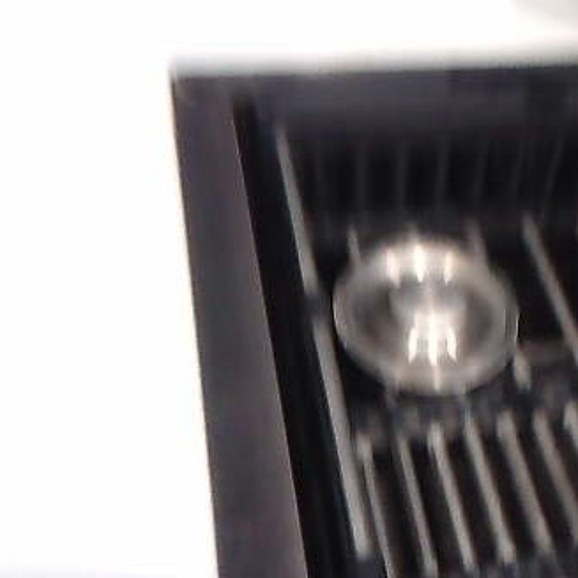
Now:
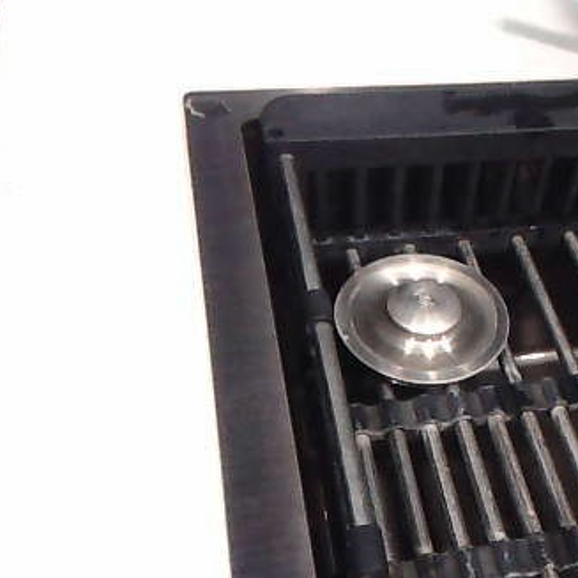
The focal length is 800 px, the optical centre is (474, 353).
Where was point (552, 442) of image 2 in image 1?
[564, 448]
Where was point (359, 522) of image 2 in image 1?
[360, 550]
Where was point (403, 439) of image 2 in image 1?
[407, 448]
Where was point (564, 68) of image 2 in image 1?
[577, 48]
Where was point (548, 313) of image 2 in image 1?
[560, 308]
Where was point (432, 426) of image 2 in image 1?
[436, 434]
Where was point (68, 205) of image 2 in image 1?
[43, 193]
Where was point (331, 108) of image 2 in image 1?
[329, 88]
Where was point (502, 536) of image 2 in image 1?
[511, 552]
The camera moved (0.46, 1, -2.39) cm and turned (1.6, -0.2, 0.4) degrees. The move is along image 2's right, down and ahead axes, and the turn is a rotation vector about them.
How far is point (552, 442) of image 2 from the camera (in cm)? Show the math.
Same point in image 1: (564, 448)
Lens distortion: small
Corrected for the turn = (564, 448) rotated by (-1.6, 0.2, -0.4) degrees = (568, 470)
Disparity in y = 470 - 442 = 28 px
Pixels from centre = 470 - 353 = 117 px
Depth = (focal length * move down - pixels from centre * move ahead) / disparity = (800 * 1 - 117 * (-2.39)) / 28 = (800 - (-279.63)) / 28 = 1079.63 / 28 = 38.6 cm
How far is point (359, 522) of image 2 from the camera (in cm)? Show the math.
Same point in image 1: (360, 550)
Lens distortion: small
Corrected for the turn = (360, 550) rotated by (-1.6, 0.2, -0.4) degrees = (363, 575)
Disparity in y = 575 - 522 = 53 px
Pixels from centre = 575 - 353 = 222 px
Depth = (focal length * move down - pixels from centre * move ahead) / disparity = (800 * 1 - 222 * (-2.39)) / 53 = (800 - (-530.58)) / 53 = 1330.58 / 53 = 25.1 cm
